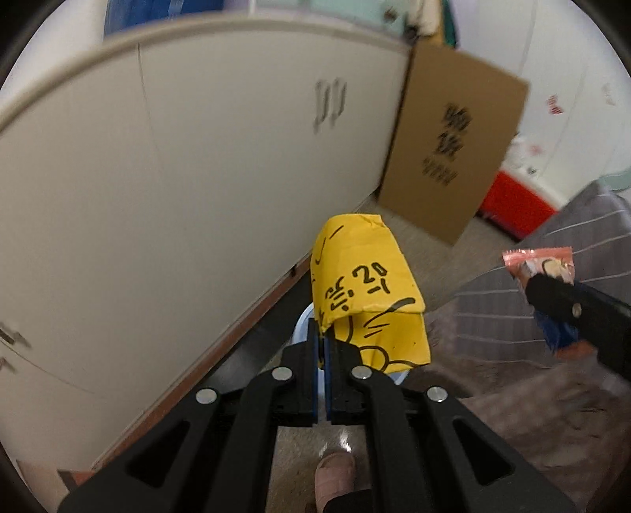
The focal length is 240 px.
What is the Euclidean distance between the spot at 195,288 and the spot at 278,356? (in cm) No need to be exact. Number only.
35
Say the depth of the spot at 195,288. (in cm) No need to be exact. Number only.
46
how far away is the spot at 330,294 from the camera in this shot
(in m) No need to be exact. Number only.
0.11
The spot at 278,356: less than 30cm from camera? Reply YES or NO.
NO
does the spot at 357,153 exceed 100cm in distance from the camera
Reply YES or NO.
NO
